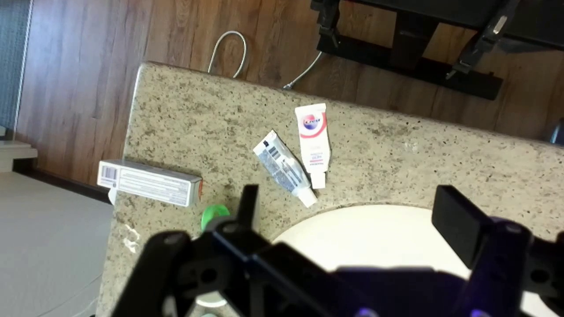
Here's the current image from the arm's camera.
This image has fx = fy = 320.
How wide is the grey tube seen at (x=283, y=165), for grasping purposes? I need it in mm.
~38 mm
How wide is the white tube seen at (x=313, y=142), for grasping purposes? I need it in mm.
~35 mm
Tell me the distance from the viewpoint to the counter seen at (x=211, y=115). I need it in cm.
~42.4 cm
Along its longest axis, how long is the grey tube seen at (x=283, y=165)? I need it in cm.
~10.0 cm
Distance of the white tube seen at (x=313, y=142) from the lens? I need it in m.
~0.385 m
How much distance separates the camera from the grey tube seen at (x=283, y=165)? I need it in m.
~0.398 m
